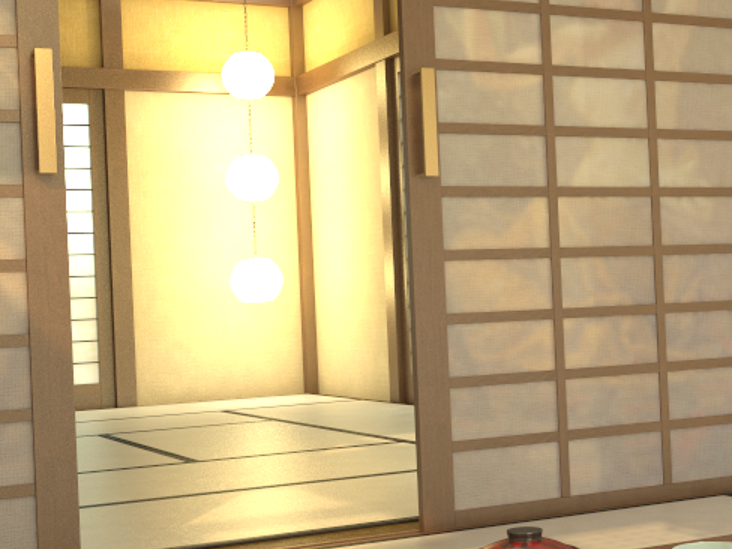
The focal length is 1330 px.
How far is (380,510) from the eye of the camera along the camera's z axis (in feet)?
13.5

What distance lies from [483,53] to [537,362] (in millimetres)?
910

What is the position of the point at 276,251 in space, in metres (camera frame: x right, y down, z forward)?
(-0.66, -0.17, 9.96)

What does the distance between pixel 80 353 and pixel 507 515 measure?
6.05m

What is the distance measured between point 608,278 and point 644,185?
1.05 feet

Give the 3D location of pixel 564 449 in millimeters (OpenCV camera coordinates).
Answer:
(586, 515, 3883)

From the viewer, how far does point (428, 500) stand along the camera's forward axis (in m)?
3.69

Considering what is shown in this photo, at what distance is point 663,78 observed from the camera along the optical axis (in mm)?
4083

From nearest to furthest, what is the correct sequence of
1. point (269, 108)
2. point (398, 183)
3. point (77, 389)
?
point (398, 183) < point (77, 389) < point (269, 108)

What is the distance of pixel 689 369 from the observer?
409 centimetres

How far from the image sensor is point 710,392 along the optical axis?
4.12 meters

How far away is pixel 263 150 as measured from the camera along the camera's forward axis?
9946 millimetres

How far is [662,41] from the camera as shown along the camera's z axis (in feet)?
13.4

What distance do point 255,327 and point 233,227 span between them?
2.48ft

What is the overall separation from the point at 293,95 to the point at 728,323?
624 cm

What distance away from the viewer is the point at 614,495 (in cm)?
395

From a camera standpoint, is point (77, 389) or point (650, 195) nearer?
point (650, 195)

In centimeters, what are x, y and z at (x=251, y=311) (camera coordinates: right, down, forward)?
(-84, 27, 986)

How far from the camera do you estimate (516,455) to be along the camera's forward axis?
12.5 ft

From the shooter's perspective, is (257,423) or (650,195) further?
(257,423)

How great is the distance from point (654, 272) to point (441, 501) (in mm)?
992

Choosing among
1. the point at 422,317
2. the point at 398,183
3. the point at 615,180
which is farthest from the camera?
the point at 398,183
